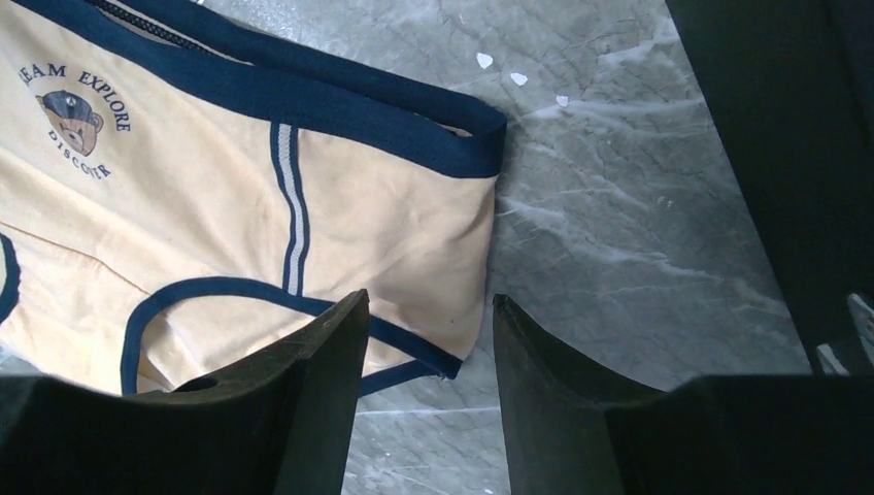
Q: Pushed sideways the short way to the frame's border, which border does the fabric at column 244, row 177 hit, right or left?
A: left
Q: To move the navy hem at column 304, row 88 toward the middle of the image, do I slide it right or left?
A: right
